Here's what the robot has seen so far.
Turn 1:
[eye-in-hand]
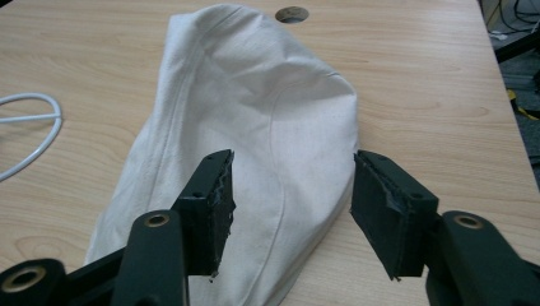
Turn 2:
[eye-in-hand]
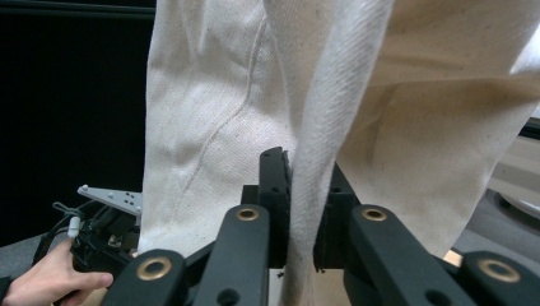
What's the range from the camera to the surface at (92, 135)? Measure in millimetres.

1036

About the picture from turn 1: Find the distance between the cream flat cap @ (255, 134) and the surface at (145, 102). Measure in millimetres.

158

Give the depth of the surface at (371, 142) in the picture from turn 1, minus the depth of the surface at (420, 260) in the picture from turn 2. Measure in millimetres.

199

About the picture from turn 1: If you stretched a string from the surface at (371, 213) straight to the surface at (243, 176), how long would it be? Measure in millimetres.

108

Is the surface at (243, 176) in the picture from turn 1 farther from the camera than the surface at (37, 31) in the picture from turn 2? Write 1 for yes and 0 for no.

0

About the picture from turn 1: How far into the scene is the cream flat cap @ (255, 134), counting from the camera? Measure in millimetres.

233

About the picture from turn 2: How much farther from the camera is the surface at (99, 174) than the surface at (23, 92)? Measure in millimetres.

212

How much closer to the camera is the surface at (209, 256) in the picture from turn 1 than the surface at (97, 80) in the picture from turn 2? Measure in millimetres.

907

